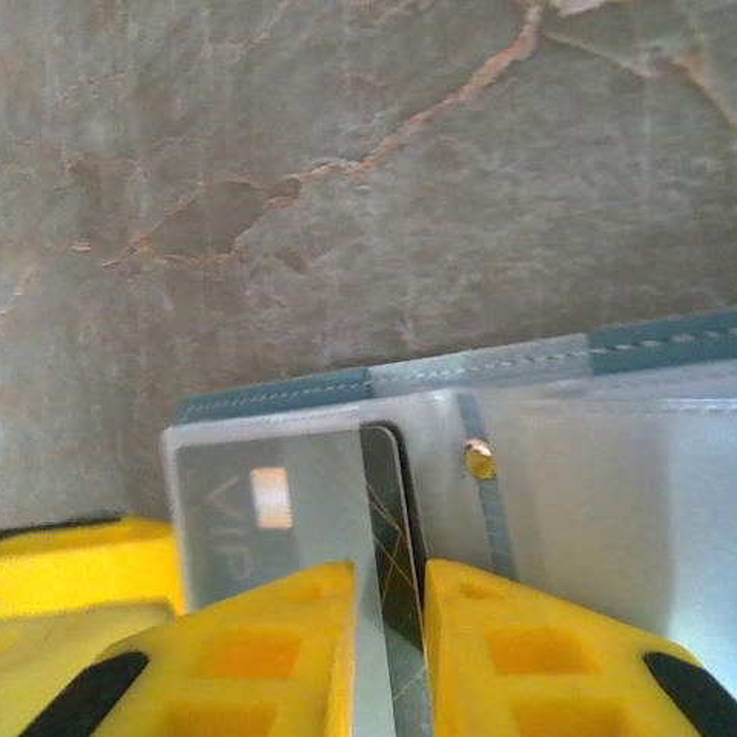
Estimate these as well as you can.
Horizontally speaking, is the dark credit card at pixel [401, 538] between the grey VIP card at pixel [263, 515] and the right edge of the image? yes
If a sheet were pulled sideways across the picture so it covered the grey VIP card at pixel [263, 515] before the dark credit card at pixel [401, 538], which side would it come from, left or right? left
